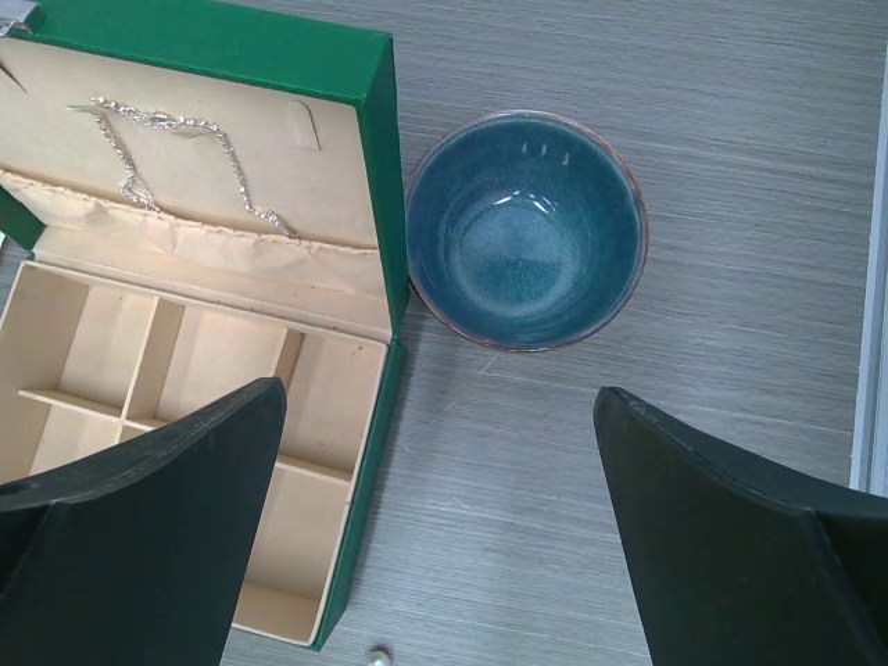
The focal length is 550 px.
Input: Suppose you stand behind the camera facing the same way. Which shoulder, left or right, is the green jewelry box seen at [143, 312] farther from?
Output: right
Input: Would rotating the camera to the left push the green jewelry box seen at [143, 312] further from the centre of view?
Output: no
